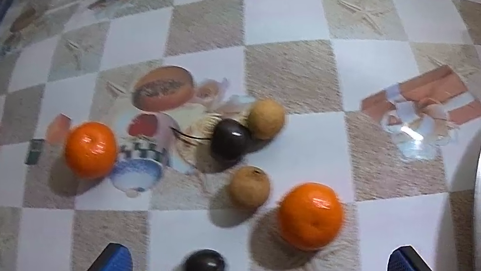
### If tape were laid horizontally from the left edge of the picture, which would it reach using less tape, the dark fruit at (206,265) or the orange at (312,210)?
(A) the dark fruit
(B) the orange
A

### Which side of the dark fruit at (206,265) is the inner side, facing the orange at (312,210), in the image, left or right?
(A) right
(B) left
A

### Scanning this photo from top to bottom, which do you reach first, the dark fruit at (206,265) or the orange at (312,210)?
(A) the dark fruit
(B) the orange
B

